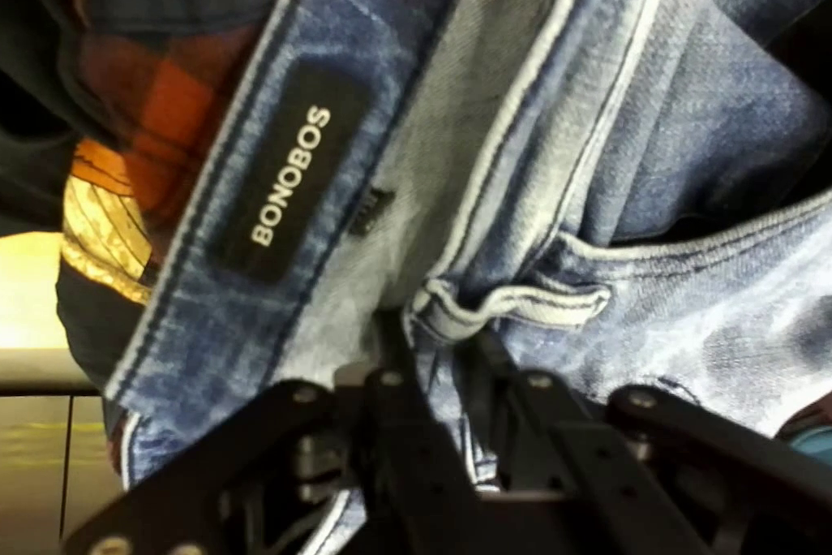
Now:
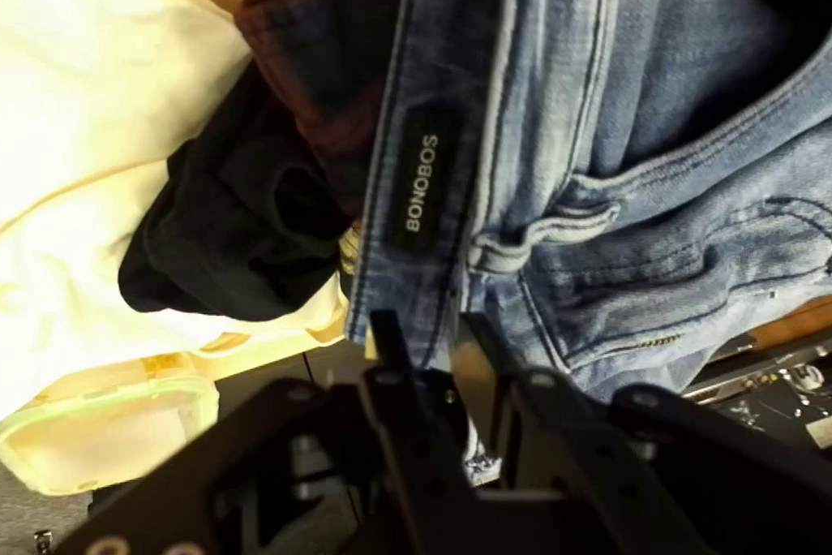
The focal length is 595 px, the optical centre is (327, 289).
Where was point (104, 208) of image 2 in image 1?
out of view
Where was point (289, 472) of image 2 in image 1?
on the gripper
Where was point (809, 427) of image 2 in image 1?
out of view
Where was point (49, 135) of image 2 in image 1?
out of view
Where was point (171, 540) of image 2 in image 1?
on the gripper
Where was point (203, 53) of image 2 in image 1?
out of view
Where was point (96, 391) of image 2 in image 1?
out of view
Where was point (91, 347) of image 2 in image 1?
out of view
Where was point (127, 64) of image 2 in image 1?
out of view
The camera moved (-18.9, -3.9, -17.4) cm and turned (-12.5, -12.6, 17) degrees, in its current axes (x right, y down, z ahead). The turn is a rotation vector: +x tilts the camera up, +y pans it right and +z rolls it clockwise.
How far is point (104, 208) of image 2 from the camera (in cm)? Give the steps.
Same point in image 1: out of view, so can't triangulate
Estimated depth ≈ 30.9 cm
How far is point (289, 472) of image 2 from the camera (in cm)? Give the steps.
Same point in image 1: it moves with the camera, so can't triangulate
Estimated depth ≈ 11.5 cm
